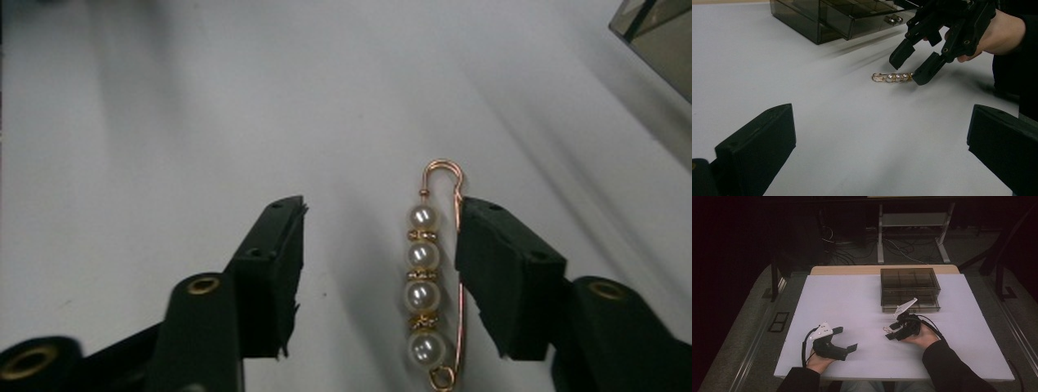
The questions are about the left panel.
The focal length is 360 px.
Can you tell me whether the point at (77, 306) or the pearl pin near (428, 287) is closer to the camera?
The pearl pin near (428, 287)

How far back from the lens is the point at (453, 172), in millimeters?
133 millimeters

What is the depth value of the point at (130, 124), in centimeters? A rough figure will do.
18 centimeters

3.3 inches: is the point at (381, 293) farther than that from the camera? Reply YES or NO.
YES

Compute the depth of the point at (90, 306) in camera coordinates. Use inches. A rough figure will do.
6 inches

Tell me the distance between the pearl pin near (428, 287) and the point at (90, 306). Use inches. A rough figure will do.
5 inches

